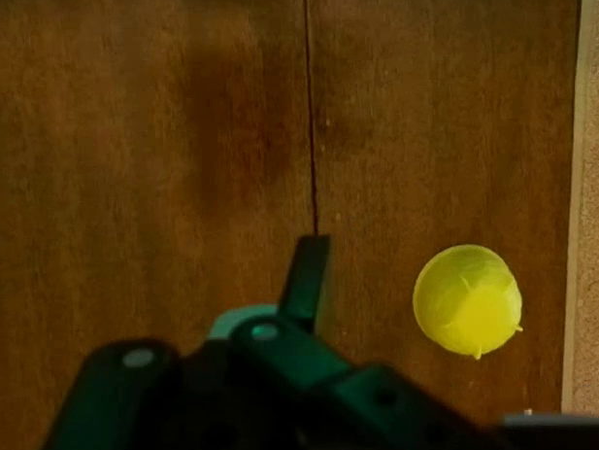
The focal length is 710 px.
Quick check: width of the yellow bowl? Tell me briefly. 0.060 m wide.
